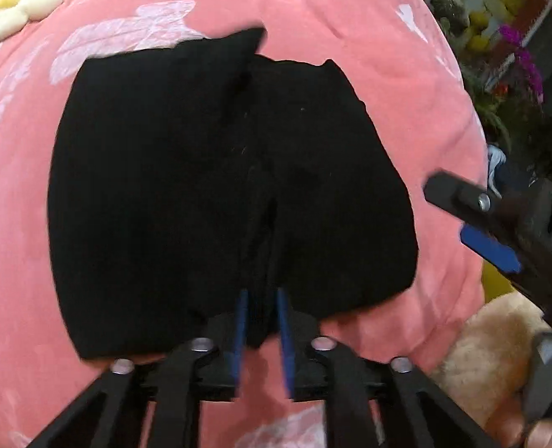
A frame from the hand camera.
In this picture, how far from the camera is point (450, 158)?
approx. 30.1 cm
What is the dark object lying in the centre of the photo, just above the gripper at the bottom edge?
It is a piece of black fabric, apparently a garment.
Measure how much further back point (284, 131) is relative to the small black garment seen at (186, 201).
approx. 3.9 cm
Who is nearer to the camera, point (184, 293) or point (124, 374)?
point (124, 374)
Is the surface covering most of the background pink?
Yes, the surface covering most of the background is pink.
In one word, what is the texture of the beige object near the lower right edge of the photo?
Fluffy
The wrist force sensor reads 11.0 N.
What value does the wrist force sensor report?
11.0 N
Need depth of point (385, 180) from the camera.
approx. 18.4 cm
